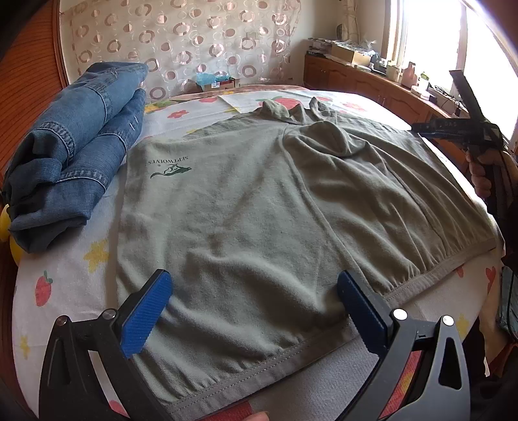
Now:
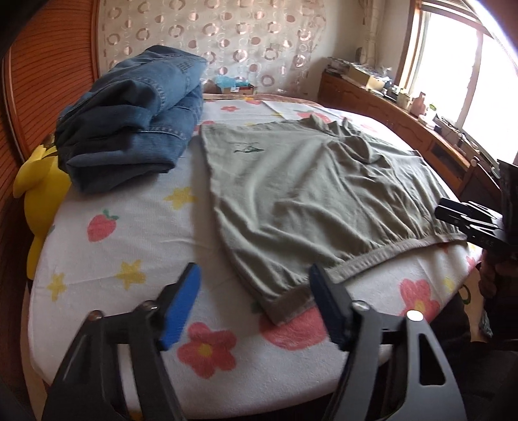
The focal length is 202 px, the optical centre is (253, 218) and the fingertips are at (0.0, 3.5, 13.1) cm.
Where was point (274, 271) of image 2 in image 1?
[167, 371]
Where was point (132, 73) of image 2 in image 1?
[41, 119]
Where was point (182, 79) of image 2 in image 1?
[95, 103]
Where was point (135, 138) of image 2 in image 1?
[50, 193]
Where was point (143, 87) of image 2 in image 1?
[44, 135]
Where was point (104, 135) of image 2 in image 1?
[28, 194]
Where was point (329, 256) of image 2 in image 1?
[254, 347]
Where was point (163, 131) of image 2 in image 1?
[74, 177]
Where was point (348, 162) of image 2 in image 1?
[317, 161]
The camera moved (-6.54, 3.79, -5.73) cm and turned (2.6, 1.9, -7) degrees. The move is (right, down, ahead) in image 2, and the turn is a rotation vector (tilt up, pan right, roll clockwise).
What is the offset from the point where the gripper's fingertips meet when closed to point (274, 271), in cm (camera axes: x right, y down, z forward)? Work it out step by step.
In image 1: (167, 371)
Lens distortion: too large to triangulate
Depth ≈ 12.4 cm
Right of the camera = (x - centre x) * depth / focal length = (274 - 253) * 12.4 / 202 = 1.3 cm
Down from the camera = (y - centre y) * depth / focal length = (271 - 218) * 12.4 / 202 = 3.3 cm
From the fingertips = (right, down, depth) - fingertips = (1.3, 3.3, 12.4) - (0.0, 3.5, 13.1) = (1.3, -0.2, -0.7) cm
Is that point where the fingertips would close? yes
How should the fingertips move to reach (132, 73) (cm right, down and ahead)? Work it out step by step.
In image 1: (41, 119)
Lens distortion: too large to triangulate
Depth ≈ 14.2 cm
Right of the camera ≈ -12.8 cm
Down from the camera ≈ -15.3 cm
From the fingertips = (right, down, depth) - fingertips = (-12.8, -15.3, 14.2) - (0.0, 3.5, 13.1) = (-12.8, -18.8, 1.1) cm
Is that point where the fingertips would close? no
